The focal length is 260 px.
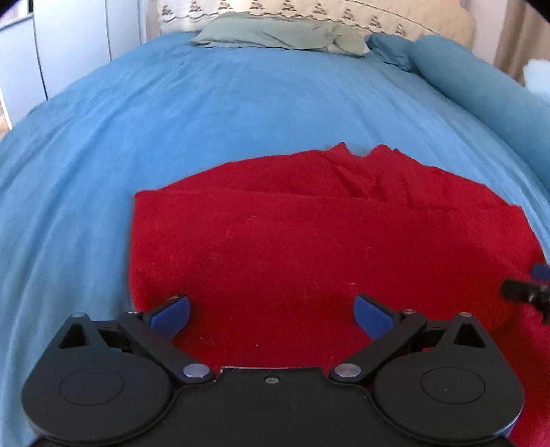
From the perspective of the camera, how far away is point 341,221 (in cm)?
18.1

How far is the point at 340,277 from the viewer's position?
154 mm

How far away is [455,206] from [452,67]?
70.9 centimetres

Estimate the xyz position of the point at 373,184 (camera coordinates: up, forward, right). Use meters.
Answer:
(0.050, 0.221, 0.097)

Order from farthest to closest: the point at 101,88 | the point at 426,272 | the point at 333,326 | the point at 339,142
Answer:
the point at 101,88 → the point at 339,142 → the point at 426,272 → the point at 333,326

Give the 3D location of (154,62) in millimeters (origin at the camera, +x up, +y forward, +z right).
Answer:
(469, 509, -307)

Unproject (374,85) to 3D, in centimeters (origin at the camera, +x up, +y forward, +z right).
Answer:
(36.1, 48.8, 24.7)

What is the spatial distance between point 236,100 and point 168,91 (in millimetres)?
134

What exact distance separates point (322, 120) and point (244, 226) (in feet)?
0.721

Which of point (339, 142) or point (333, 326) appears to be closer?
point (333, 326)

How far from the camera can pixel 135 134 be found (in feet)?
0.844

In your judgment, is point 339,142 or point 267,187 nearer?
point 267,187

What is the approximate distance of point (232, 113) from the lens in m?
0.301

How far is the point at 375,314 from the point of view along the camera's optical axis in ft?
0.367

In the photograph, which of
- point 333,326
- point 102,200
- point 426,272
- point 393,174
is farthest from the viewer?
point 393,174

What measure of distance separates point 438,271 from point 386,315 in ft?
0.318

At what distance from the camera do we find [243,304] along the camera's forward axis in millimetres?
140

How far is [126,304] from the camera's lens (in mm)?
137

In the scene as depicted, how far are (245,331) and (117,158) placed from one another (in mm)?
223

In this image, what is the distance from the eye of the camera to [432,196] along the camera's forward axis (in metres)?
0.219

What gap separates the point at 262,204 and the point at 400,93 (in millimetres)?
550

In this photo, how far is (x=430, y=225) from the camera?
0.616 ft
